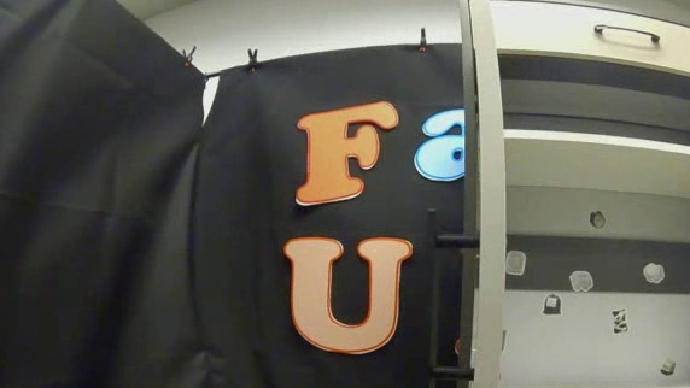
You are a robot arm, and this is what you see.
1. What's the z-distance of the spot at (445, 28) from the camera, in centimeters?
About 119.4cm
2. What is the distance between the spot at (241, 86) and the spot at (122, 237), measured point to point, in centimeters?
About 65.4cm
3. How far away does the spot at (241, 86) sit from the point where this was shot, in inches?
About 48.4in
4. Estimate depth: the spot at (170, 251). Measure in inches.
About 40.7in
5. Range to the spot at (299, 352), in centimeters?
About 89.6cm
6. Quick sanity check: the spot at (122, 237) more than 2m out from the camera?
No
